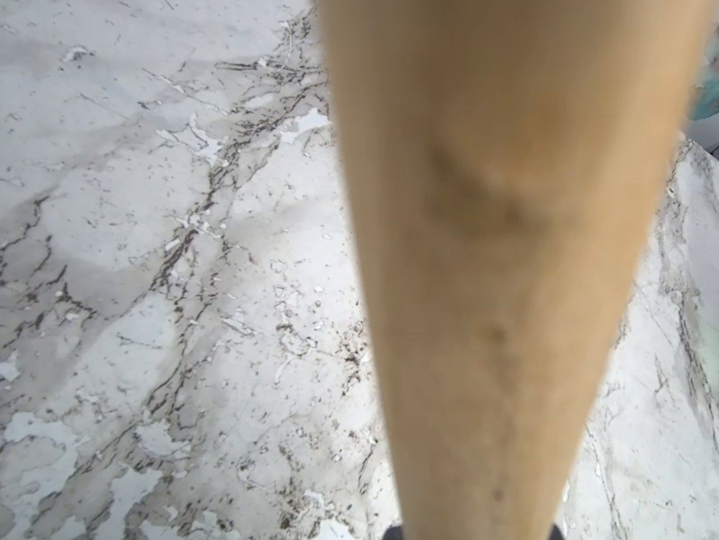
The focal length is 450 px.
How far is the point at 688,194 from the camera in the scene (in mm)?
356

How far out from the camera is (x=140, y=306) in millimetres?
190

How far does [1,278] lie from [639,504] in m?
0.279

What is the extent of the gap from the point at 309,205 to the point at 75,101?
10.2 centimetres

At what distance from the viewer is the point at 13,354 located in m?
0.172

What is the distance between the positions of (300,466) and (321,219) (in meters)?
0.108

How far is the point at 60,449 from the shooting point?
16.2 cm

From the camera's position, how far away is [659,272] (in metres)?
0.291

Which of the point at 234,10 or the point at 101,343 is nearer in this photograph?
the point at 101,343

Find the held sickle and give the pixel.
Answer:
(503, 226)

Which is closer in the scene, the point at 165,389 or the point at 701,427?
the point at 165,389

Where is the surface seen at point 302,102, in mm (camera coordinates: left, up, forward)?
(28, 87, 267)

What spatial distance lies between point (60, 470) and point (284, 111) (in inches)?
6.97

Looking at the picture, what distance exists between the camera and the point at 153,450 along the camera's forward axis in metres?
0.166

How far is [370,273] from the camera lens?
2.02 inches

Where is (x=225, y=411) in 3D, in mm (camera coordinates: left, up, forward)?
(46, -48, 178)

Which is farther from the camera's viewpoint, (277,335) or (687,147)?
(687,147)

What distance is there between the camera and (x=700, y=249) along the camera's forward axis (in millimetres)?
321
